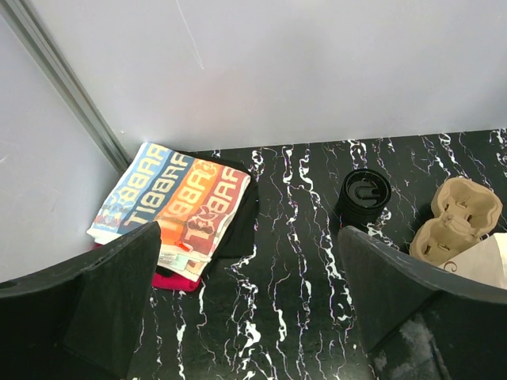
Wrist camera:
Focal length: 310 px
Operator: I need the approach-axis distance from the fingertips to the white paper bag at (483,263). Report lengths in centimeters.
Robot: 8.2 centimeters
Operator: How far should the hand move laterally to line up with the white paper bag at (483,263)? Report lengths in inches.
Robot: 10.2 inches right
